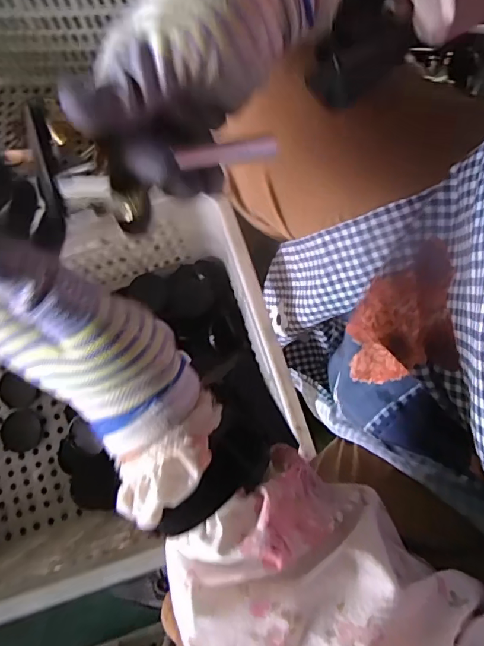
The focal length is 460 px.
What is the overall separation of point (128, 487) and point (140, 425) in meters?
0.034

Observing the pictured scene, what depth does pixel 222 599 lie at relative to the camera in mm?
211

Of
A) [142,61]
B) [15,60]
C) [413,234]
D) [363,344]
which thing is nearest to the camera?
[142,61]

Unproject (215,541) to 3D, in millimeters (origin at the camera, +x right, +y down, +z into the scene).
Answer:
(-12, 99, 221)

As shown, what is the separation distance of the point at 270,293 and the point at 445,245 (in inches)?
9.58

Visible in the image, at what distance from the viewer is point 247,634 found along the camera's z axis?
21.1cm

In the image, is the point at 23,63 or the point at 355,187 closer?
the point at 355,187

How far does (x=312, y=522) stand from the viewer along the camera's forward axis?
9.10 inches

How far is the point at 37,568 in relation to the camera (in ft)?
1.691

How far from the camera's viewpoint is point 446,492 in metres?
0.333

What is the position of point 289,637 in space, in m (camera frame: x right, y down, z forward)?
(0.021, 0.137, 0.213)

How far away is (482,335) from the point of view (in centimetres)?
22.7

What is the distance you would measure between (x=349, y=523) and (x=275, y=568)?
0.048m

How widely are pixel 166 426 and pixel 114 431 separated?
0.027 meters

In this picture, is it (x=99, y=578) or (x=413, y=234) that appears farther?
(x=99, y=578)

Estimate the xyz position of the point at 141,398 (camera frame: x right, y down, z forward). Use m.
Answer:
(-0.047, 0.035, 0.222)

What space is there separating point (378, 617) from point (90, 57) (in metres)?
0.829

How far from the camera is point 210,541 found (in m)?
0.222

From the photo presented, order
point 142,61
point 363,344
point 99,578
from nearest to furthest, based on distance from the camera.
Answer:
point 142,61
point 363,344
point 99,578

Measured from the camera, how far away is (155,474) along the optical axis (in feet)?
0.725

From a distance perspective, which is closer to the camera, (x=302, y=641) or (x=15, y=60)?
(x=302, y=641)

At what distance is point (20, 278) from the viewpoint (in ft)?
0.588

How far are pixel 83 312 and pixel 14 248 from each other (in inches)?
1.43
